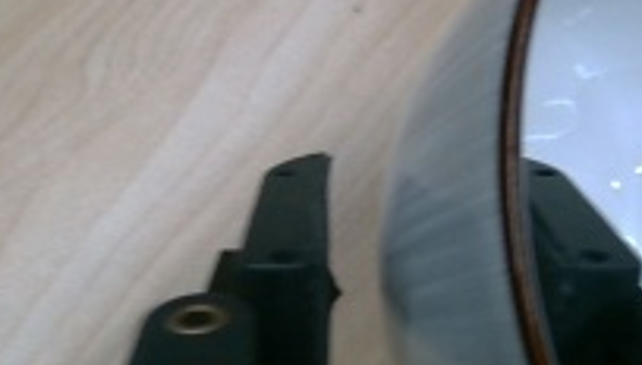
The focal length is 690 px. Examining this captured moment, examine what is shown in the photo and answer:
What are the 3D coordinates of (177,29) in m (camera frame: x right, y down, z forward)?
(-0.048, -0.051, 0.241)

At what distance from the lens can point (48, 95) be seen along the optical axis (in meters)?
0.231

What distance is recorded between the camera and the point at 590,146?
0.163 meters

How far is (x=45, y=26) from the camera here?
0.241 m

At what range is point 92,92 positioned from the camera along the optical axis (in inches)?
9.10

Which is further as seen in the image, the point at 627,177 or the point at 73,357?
the point at 73,357

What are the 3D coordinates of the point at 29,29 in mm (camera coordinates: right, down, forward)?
(-97, -51, 241)

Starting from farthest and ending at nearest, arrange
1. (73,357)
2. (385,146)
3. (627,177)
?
1. (385,146)
2. (73,357)
3. (627,177)

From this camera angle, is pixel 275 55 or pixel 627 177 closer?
pixel 627 177

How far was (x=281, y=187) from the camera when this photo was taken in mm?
109

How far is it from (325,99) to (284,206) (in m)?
0.132

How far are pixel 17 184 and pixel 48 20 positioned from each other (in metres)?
0.060

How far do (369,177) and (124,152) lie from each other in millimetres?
78

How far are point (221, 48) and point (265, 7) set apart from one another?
0.87 inches

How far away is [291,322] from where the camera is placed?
8.5 cm

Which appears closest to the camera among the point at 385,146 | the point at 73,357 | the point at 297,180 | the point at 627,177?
the point at 297,180

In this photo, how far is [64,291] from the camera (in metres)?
0.205

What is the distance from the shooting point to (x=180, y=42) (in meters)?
0.239

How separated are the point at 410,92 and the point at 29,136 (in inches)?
4.86

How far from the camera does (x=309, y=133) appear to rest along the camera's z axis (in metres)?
0.225

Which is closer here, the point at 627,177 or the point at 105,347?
the point at 627,177

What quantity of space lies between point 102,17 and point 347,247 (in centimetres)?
11.6

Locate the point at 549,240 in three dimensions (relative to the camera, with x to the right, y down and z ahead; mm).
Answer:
(29, 7, 86)
